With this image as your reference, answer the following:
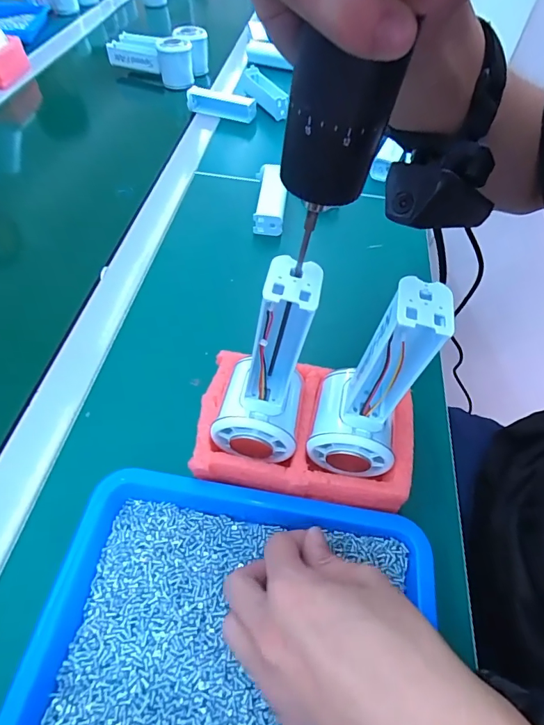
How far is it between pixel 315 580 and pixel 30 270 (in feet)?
4.367

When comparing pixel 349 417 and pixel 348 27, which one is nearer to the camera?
pixel 348 27

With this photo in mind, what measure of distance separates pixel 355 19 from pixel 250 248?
38.6 cm

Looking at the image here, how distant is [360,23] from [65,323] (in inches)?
57.23

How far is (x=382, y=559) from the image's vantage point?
0.850ft

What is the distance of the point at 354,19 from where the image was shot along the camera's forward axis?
9.7cm

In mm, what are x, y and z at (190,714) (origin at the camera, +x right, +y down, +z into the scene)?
(-43, 187, 217)

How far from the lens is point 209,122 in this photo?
0.647m

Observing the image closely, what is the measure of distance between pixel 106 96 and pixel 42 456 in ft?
3.573

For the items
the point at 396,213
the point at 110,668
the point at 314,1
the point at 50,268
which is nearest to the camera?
the point at 314,1

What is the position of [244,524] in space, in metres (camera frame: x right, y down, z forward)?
(-0.019, 0.110, 0.277)

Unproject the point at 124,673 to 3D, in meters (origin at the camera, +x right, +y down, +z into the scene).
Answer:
(-0.082, 0.173, 0.227)

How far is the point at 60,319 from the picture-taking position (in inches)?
53.18

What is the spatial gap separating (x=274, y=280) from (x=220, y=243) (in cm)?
31.5

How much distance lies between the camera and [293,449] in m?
0.269

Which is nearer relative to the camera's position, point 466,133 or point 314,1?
point 314,1

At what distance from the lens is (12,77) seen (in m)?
0.686

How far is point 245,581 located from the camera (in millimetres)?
219

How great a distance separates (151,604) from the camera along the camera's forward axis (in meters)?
0.246

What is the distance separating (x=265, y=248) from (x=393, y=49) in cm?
37.4

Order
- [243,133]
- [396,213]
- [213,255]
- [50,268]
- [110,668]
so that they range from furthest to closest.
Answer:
[50,268], [243,133], [213,255], [110,668], [396,213]

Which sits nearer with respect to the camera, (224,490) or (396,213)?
(396,213)

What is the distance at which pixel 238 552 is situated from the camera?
10.48 inches
